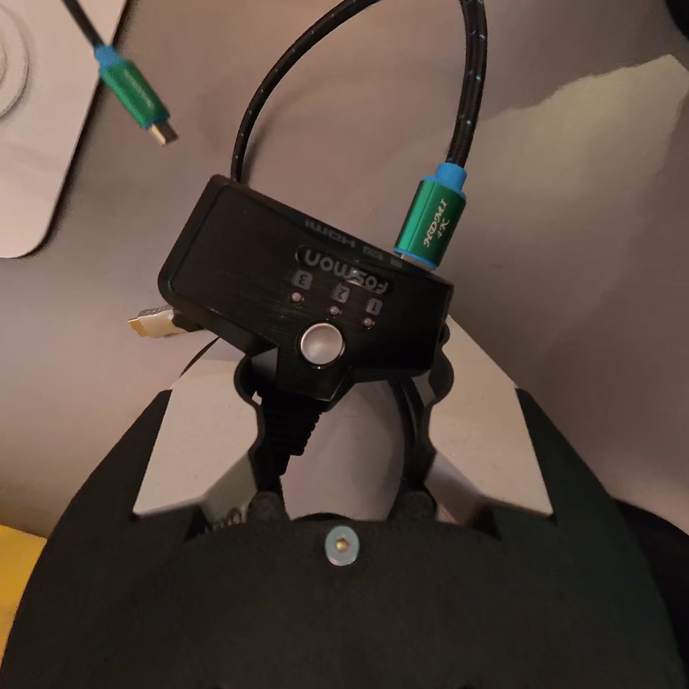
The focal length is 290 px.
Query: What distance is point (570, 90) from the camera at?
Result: 194 mm.
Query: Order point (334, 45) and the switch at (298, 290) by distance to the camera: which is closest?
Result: The switch at (298, 290) is in front.
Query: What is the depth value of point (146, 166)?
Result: I'd say 200 mm.
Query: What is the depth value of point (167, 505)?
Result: About 59 mm from the camera.
